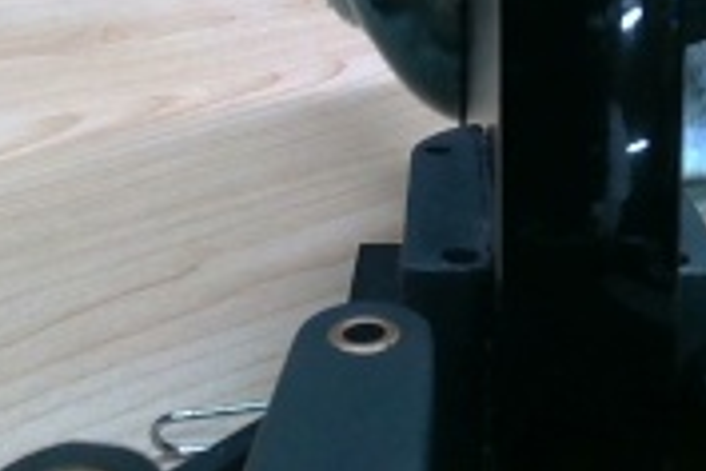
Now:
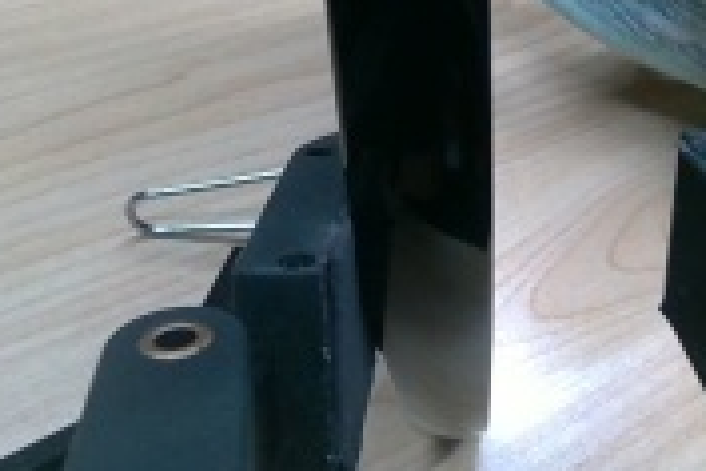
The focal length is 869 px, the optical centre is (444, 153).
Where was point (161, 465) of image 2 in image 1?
on the gripper
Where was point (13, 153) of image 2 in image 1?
[21, 364]
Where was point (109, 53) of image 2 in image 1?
[119, 243]
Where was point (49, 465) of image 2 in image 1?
on the gripper
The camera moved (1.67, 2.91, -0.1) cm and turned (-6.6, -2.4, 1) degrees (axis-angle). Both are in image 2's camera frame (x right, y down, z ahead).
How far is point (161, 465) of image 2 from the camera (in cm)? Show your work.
In image 1: it moves with the camera, so can't triangulate
Estimated depth ≈ 5.8 cm
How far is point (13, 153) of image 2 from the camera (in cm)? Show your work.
In image 1: (21, 364)
Lens distortion: small
Corrected for the turn = (21, 364) rotated by (6.6, 2.4, -1) degrees = (76, 264)
Disparity in y = 264 − 153 = 111 px
Pixels from centre = 264 − 153 = 111 px
Depth = (focal length × move down − pixels from centre × move ahead) ÷ disparity = (869 × 2.91 − 111 × (-0.1)) ÷ 111 = (2528.79 − (-11.1)) ÷ 111 = 2539.89 ÷ 111 = 22.9 cm
